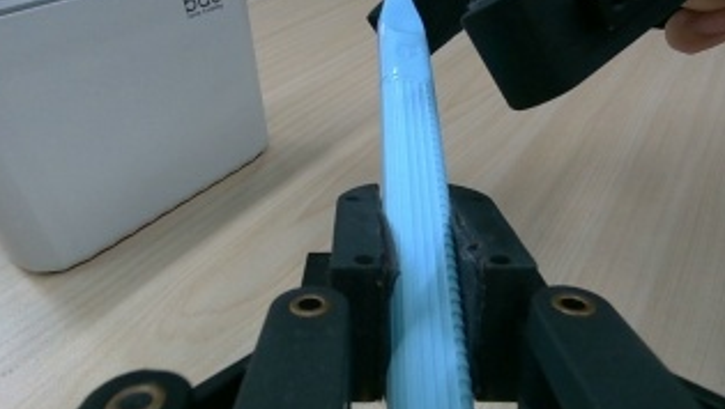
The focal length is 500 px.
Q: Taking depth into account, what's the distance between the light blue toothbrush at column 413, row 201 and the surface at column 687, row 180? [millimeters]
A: 220 millimetres.
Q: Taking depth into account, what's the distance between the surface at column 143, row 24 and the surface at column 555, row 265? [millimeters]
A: 198 millimetres.
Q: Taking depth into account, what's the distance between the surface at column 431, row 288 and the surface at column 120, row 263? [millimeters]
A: 191 millimetres.
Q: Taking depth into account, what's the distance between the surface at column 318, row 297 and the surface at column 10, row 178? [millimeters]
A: 177 millimetres.
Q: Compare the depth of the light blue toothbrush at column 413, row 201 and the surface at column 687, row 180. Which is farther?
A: The surface at column 687, row 180.
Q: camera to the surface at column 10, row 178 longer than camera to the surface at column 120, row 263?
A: No.
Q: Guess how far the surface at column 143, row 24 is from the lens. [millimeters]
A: 205 millimetres.
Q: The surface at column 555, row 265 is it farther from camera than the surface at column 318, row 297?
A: Yes.
